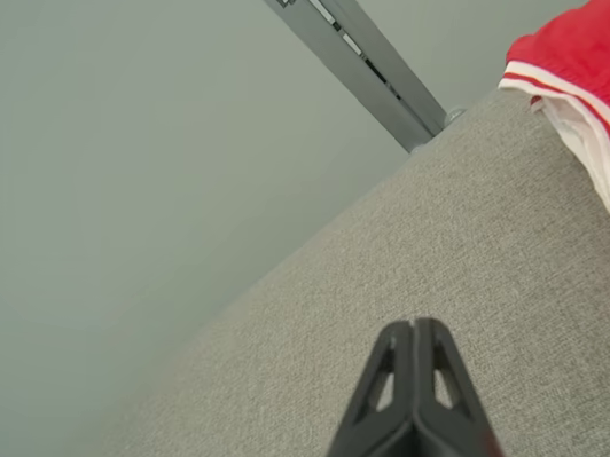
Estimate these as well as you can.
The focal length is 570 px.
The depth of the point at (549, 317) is 0.205 metres.
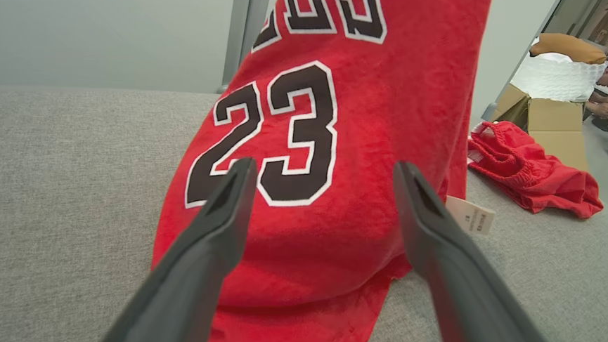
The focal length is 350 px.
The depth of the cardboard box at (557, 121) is 1.272 metres.
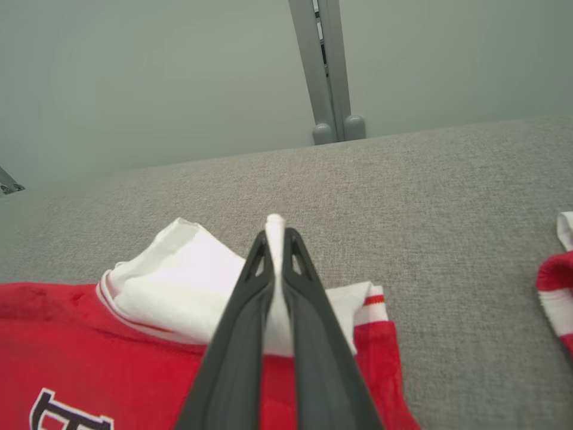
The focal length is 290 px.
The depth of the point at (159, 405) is 0.132 metres.
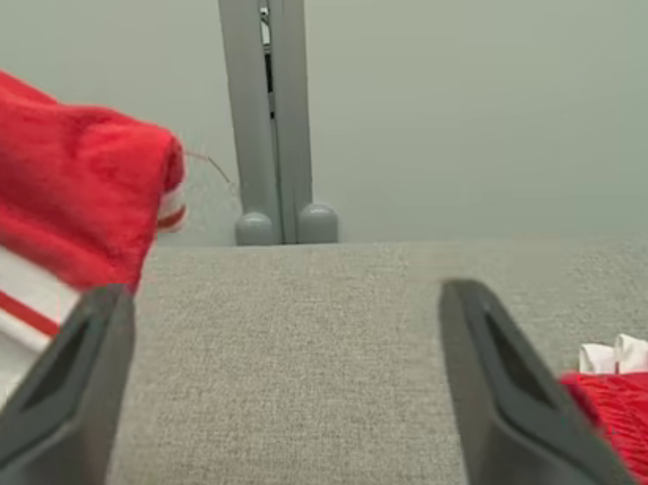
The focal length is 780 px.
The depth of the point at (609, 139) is 0.692 metres.
